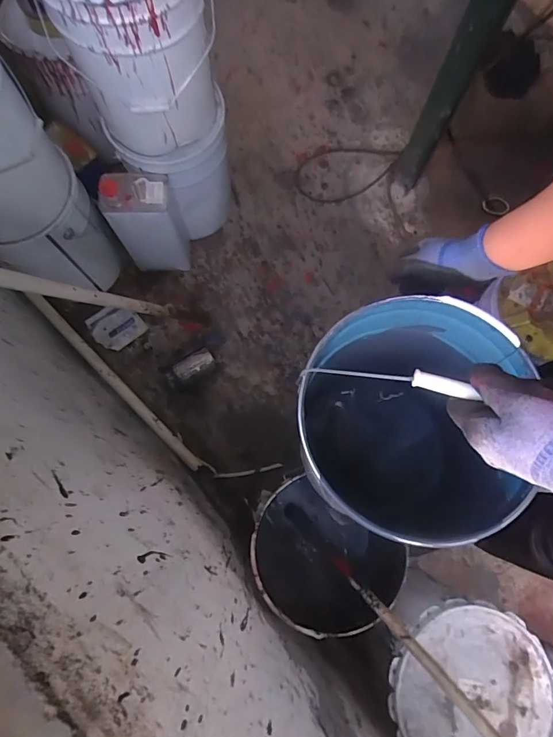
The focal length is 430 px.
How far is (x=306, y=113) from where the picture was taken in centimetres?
146.7

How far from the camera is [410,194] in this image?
53.85 inches

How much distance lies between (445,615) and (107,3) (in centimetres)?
115.7

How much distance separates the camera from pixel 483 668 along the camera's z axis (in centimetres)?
76.3

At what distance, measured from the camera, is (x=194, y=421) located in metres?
1.203

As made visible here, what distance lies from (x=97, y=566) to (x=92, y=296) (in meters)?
0.476

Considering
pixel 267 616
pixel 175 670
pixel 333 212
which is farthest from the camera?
pixel 333 212

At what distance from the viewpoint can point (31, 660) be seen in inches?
10.43

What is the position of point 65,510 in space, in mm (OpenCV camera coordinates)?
(-225, 151, 455)

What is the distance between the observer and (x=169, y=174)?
1033mm

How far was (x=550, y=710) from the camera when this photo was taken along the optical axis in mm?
743

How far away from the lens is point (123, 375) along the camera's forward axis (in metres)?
1.217

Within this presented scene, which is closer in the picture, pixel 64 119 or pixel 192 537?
pixel 192 537

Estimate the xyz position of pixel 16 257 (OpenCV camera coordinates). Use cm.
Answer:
(-61.2, -26.2, 100.5)

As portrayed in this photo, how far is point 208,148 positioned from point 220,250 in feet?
1.130

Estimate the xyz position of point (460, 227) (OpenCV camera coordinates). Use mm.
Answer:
(605, -464, 1402)

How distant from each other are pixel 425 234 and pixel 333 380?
2.659ft

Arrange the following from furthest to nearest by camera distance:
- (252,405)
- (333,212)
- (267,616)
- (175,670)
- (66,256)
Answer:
(333,212)
(252,405)
(66,256)
(267,616)
(175,670)

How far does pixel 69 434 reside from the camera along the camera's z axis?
2.240 feet

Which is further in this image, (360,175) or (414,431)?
(360,175)

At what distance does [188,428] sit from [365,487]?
575 mm

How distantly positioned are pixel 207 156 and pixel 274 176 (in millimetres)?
394

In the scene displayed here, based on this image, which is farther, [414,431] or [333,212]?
[333,212]
